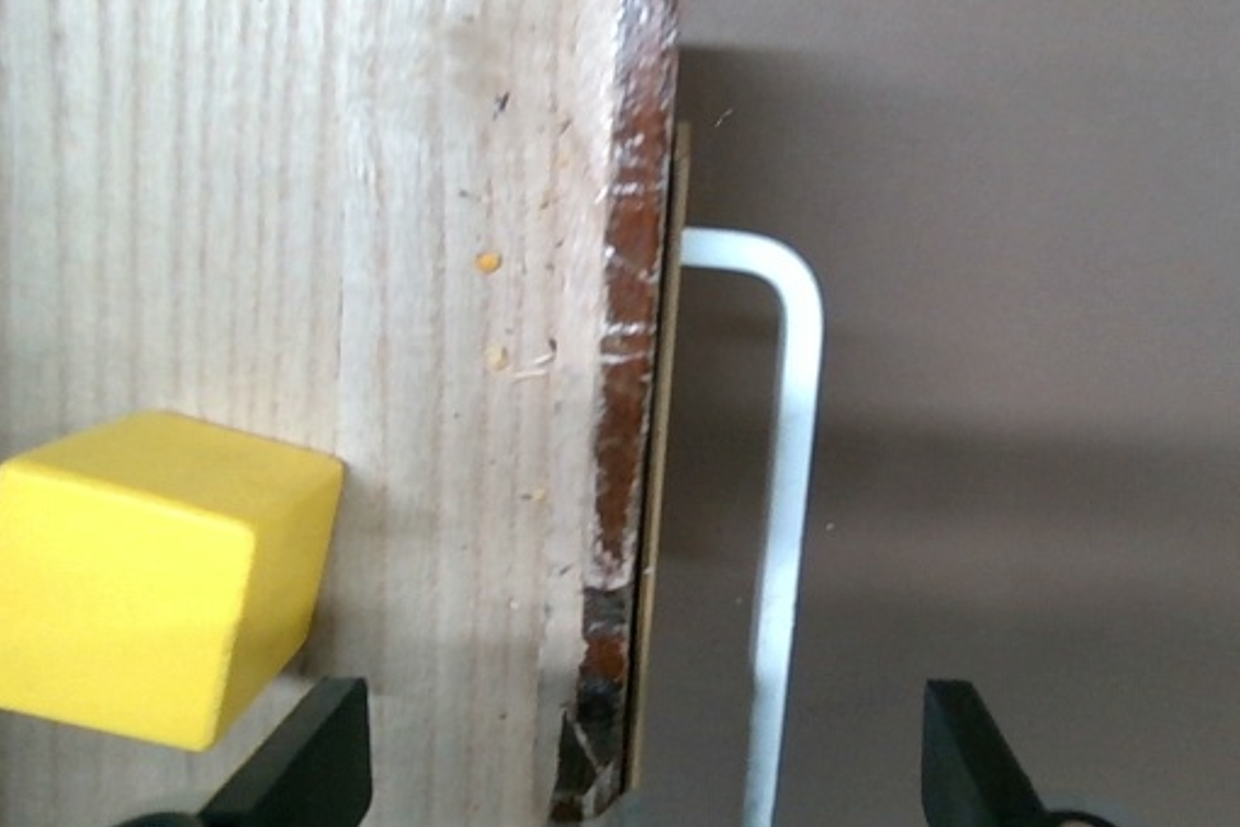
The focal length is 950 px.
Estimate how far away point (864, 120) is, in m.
0.32
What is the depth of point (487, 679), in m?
0.23
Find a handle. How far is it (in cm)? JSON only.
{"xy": [718, 249], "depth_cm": 21.8}
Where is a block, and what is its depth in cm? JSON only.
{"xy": [156, 541], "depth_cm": 17.7}
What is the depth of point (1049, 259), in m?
0.33
